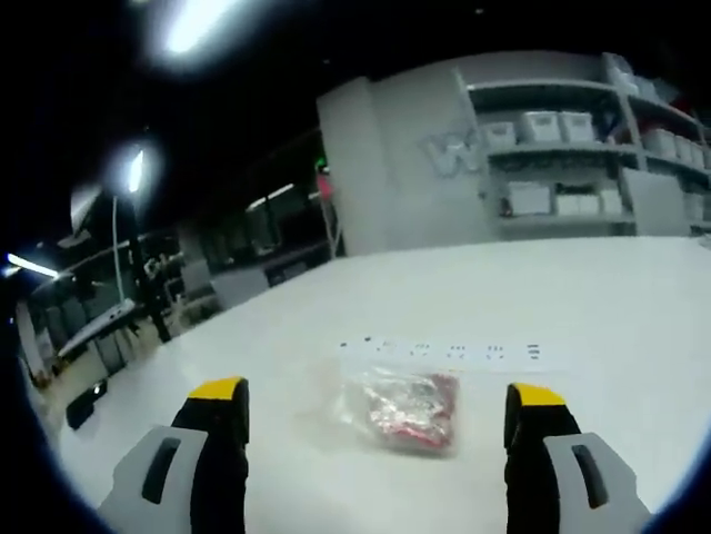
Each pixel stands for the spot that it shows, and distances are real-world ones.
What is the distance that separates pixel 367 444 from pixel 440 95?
2.86 m

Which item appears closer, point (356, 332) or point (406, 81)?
point (356, 332)

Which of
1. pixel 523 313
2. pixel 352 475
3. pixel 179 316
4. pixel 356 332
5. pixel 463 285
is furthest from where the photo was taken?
pixel 179 316

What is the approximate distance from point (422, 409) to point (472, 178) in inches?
96.94

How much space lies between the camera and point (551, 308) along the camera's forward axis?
0.820 ft

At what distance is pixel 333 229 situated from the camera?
3.02 metres

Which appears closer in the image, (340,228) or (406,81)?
(406,81)

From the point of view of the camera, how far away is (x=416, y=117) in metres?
2.14

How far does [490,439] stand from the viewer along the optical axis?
119mm

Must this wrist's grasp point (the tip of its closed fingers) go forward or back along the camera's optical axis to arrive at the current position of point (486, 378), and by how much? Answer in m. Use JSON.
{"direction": "forward", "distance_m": 0.055}

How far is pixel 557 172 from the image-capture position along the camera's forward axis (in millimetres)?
1540

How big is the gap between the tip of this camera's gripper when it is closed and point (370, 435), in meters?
0.08

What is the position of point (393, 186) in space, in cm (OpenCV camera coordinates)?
(26.6, -101.7, 253.3)

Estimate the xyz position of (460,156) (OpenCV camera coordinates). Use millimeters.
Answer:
(934, -1239, 2085)

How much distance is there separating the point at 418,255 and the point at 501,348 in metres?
0.56

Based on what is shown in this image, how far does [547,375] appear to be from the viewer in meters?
0.15

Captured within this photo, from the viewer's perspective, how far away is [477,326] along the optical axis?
0.27 m

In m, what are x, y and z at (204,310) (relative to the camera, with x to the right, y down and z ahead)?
(-2.396, 0.511, 2.757)

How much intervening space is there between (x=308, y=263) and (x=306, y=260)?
40 millimetres

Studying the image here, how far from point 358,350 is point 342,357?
22 millimetres

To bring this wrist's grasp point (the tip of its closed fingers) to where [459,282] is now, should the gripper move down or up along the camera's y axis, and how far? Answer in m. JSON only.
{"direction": "up", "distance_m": 0.043}

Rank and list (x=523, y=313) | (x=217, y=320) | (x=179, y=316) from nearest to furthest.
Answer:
(x=523, y=313) < (x=217, y=320) < (x=179, y=316)

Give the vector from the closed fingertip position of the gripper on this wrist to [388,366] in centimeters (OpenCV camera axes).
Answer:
(0.8, 4.3, 11.4)

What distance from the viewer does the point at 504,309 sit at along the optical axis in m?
0.29

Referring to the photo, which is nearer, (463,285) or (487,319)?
(487,319)

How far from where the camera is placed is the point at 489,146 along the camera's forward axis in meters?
1.55

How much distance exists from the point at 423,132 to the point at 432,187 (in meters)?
0.64
